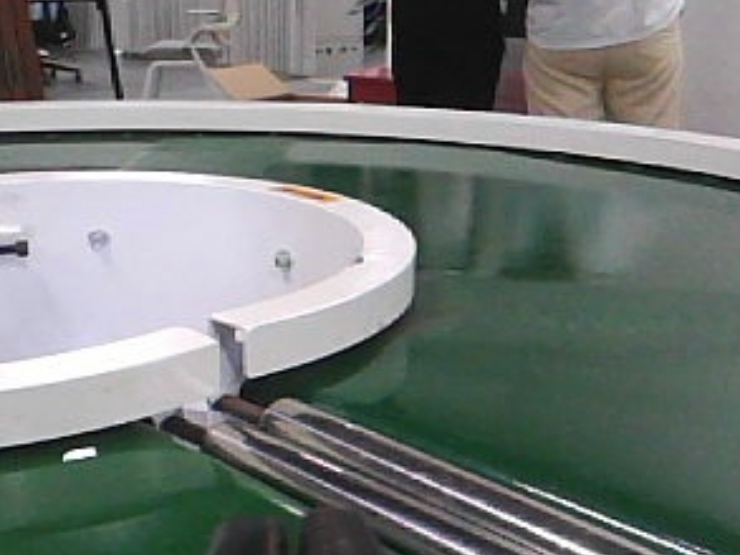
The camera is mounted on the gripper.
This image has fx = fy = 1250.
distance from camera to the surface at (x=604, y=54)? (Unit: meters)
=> 2.882 meters
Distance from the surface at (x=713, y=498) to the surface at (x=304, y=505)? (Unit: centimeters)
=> 19.3 centimeters
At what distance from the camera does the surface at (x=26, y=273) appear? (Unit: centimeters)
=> 113.4 centimeters
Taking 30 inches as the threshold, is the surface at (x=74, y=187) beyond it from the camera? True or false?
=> true
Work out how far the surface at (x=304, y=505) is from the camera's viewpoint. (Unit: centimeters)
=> 58.3 centimeters
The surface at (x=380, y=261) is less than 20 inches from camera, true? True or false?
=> false
